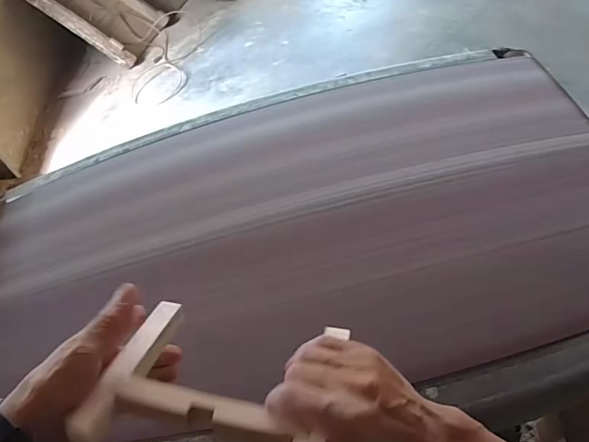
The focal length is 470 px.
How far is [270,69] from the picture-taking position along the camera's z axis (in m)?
2.38

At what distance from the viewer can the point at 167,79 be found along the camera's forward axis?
2544 millimetres

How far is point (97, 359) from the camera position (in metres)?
0.27

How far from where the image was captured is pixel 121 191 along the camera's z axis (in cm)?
64.1

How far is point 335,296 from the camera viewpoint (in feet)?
1.52

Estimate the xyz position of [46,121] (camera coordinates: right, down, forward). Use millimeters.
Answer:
(-1552, -676, 2655)

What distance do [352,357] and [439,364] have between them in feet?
0.55

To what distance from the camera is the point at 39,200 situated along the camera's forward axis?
2.272ft

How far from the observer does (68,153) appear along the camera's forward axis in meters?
2.32

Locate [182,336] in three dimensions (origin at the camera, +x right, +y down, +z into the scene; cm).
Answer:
(-12.1, 12.3, 48.7)

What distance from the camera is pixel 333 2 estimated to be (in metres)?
2.82

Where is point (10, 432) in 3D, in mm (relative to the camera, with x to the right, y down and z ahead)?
(-176, 125, 230)

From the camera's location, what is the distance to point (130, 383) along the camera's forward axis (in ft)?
0.94
